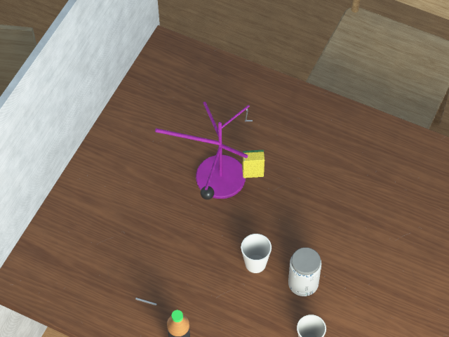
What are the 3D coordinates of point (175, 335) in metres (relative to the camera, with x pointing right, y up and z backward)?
(-0.133, -0.451, -3.127)

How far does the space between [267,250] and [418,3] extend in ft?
3.63

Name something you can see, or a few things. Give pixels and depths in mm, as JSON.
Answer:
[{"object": "bottle", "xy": [178, 325], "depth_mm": 3096}, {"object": "jar", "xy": [304, 272], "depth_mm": 3180}]

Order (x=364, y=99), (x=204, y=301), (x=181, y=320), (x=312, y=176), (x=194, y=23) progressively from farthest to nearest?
1. (x=194, y=23)
2. (x=364, y=99)
3. (x=312, y=176)
4. (x=204, y=301)
5. (x=181, y=320)

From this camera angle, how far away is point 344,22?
4.03m

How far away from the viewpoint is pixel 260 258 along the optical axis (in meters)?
3.36

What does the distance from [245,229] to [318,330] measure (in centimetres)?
39.1

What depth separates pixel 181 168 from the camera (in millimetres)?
3528

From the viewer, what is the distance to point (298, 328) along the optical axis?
3.16 metres

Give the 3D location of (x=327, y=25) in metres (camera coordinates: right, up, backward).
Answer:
(0.411, 0.567, -4.604)

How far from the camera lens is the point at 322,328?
3176 mm

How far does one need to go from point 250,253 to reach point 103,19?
802mm

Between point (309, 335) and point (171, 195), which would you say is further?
point (171, 195)

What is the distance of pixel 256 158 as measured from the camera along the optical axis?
3344 mm

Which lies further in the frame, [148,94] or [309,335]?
[148,94]

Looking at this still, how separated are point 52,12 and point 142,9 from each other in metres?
1.11

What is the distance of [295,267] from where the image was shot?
3.19m

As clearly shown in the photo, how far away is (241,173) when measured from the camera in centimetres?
350.0
